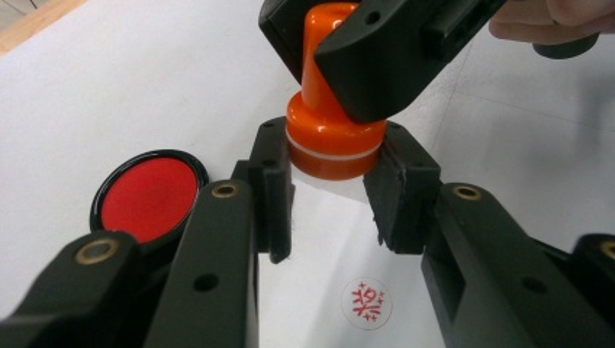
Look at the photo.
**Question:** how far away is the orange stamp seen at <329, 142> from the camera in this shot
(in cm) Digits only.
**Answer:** 8.0

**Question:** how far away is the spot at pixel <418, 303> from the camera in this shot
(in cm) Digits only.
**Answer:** 14.8

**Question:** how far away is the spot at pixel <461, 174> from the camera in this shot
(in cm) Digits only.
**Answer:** 18.4

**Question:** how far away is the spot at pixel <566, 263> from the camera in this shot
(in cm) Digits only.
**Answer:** 6.7

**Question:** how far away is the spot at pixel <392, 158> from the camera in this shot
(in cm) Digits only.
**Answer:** 8.5

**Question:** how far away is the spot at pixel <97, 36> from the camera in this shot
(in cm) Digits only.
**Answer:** 30.1

